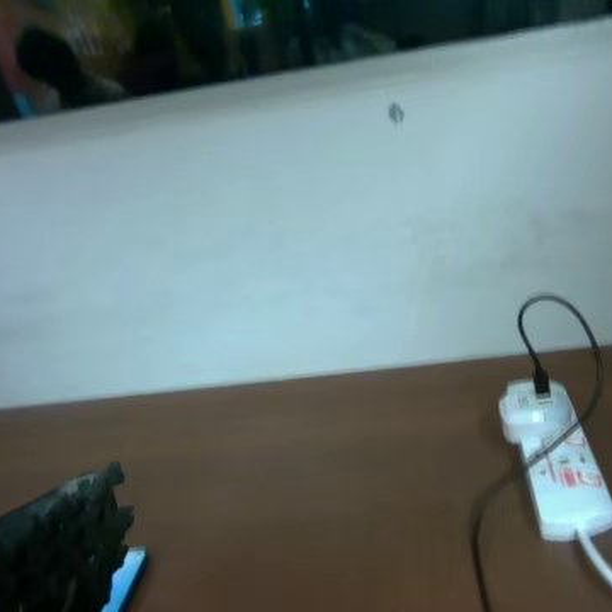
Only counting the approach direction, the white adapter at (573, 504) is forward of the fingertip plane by 29 centimetres.
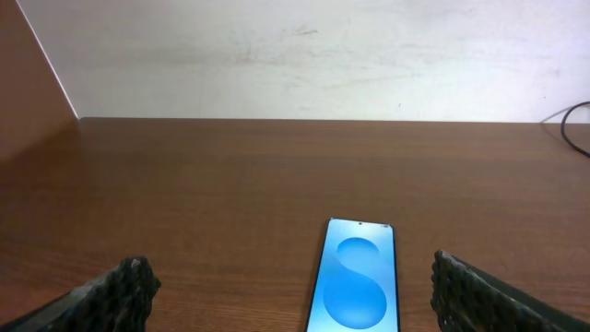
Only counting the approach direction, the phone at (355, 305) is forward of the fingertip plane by 11 centimetres.
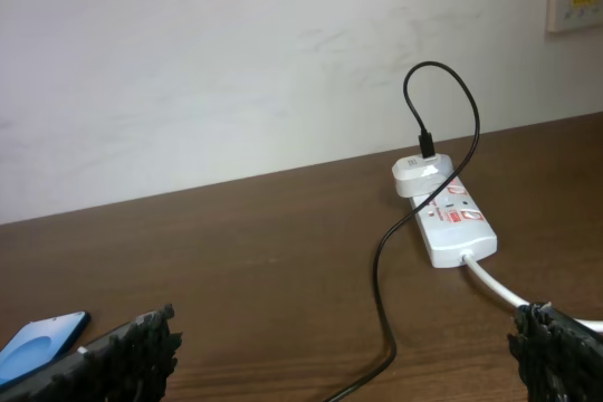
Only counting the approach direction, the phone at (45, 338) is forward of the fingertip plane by 20 centimetres.
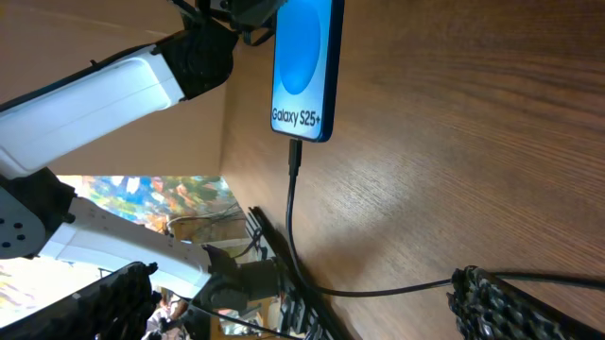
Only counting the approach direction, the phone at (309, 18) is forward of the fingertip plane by 12 centimetres.
